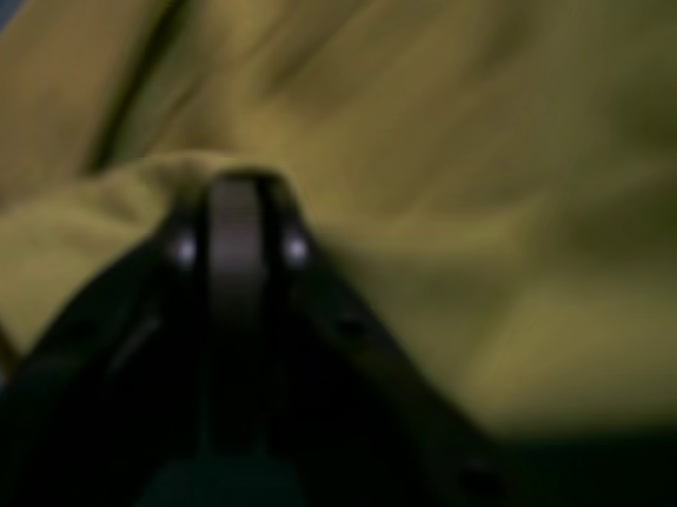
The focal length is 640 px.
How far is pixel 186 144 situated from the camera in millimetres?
194

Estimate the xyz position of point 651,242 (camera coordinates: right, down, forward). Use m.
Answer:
(0.061, -0.002, 0.139)

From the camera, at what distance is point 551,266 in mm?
144

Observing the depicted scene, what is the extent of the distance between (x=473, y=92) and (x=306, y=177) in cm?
4.6

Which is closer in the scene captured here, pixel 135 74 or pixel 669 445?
pixel 669 445

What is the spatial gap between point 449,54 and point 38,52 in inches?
5.60

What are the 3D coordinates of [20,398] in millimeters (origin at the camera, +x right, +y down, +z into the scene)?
(-35, 16, 65)

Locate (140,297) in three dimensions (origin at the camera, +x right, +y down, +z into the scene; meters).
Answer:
(-0.027, 0.006, 0.085)

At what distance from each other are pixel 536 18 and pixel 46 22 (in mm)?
161

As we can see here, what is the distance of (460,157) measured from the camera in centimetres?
16.3

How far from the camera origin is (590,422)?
135mm

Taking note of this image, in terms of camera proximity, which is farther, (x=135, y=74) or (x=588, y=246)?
(x=135, y=74)

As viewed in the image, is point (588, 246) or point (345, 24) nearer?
point (588, 246)

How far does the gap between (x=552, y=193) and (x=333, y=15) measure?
8.3cm

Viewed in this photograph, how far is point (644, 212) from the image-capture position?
0.462ft

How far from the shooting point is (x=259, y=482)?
175 millimetres

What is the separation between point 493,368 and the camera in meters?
0.139

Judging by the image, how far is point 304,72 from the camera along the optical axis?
0.187 metres

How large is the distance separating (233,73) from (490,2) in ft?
0.235

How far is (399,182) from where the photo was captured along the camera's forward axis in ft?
0.547

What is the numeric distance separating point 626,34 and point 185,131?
11.8cm
